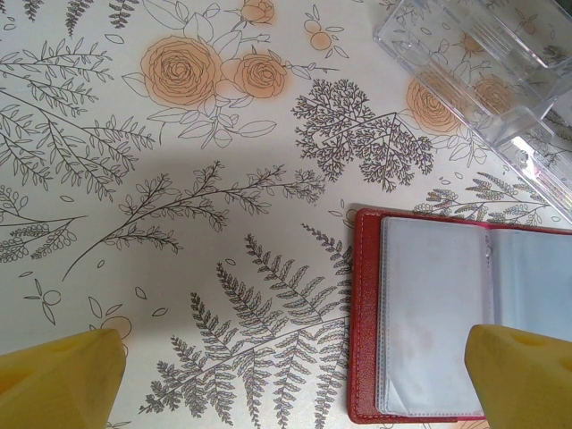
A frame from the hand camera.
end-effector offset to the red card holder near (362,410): 1.3 inches to the right; 3.3 inches down; 1.5 inches forward.
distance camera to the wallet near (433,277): 7.3 inches.
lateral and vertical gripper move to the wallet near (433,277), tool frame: 3.0 inches to the right; 1.5 inches down.
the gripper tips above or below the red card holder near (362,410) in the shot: Above.
